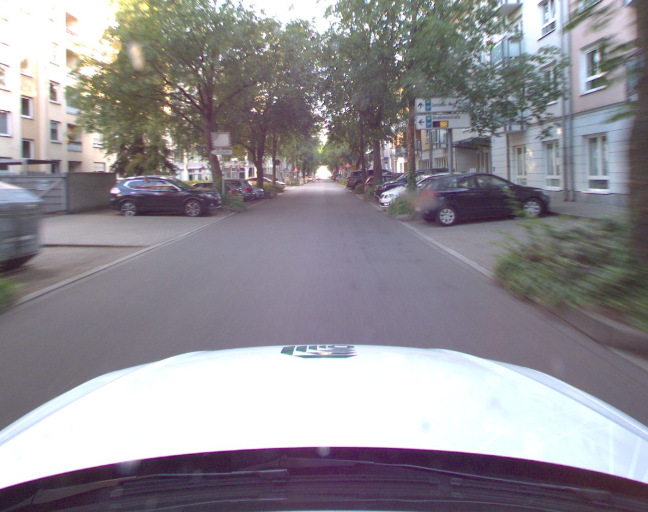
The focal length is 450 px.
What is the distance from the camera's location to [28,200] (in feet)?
26.3

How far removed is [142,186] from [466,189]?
1402 centimetres

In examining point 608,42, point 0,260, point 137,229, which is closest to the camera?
point 608,42

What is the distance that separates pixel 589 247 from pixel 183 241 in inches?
360

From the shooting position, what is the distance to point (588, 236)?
577 cm

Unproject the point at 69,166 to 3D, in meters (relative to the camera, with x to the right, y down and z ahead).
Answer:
(-20.28, -7.04, 34.17)

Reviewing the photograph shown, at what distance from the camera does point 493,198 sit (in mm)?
13093

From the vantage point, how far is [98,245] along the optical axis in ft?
36.1

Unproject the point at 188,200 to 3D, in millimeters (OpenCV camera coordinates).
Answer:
(-5753, -2356, 18530)

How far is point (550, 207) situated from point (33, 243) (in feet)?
45.4

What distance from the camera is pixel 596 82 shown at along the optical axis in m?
4.26

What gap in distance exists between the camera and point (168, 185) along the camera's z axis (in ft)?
65.1

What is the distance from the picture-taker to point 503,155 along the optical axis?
894 inches

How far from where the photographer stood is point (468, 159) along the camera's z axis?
99.7 ft

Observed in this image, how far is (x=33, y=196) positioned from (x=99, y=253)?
224cm

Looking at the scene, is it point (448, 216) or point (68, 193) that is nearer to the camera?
point (448, 216)

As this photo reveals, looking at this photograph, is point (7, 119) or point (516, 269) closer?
point (516, 269)

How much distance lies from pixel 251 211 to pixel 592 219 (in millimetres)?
16674

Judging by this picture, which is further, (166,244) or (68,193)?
(68,193)

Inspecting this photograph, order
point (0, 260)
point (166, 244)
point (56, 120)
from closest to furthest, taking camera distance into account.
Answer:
point (0, 260), point (166, 244), point (56, 120)

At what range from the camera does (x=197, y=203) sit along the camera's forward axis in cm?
1839

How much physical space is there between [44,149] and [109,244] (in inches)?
945

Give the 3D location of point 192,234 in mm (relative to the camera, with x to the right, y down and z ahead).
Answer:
(-3869, -671, 13035)
